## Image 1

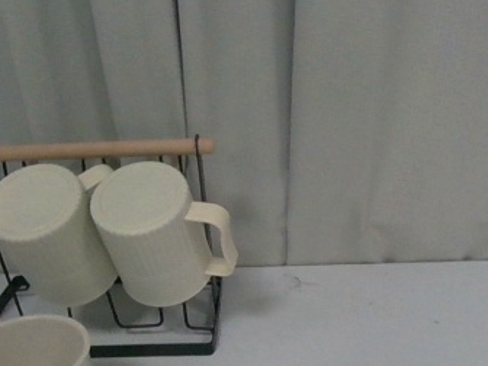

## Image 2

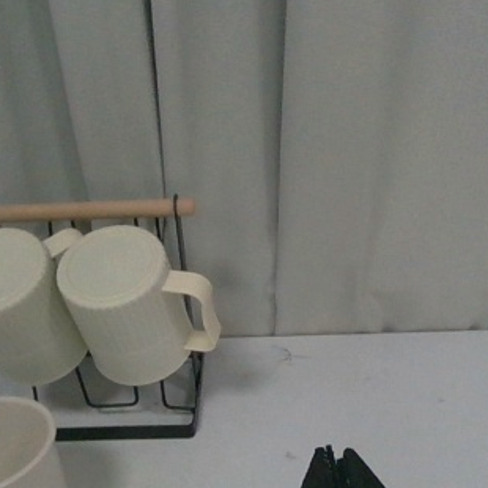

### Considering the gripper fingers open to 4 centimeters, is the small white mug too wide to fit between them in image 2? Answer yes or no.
Yes

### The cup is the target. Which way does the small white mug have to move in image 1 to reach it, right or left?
right

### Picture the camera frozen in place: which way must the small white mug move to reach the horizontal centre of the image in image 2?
right

